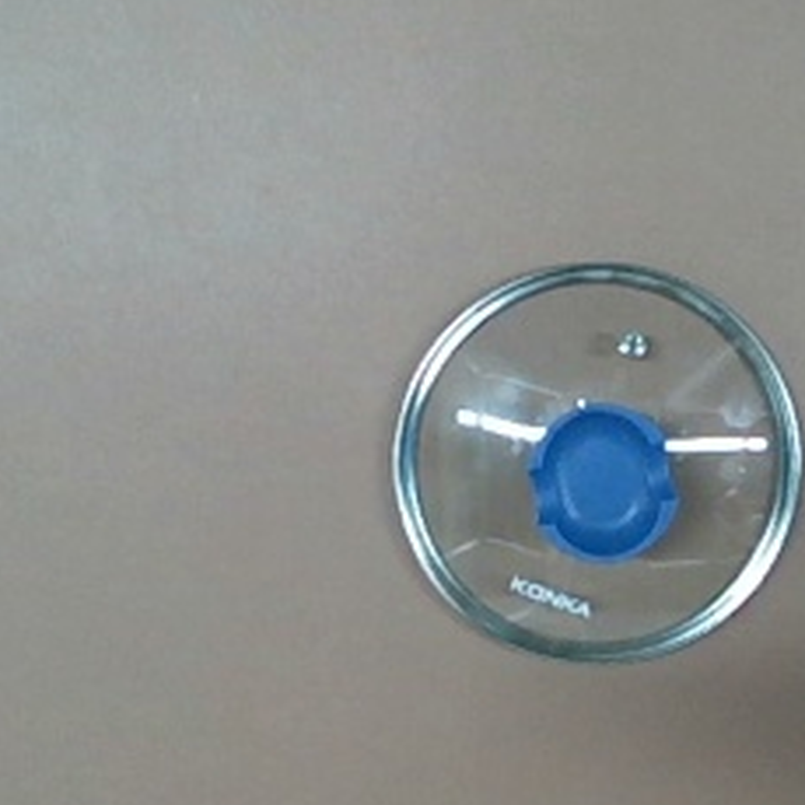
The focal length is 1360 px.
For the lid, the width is 17.4 cm.
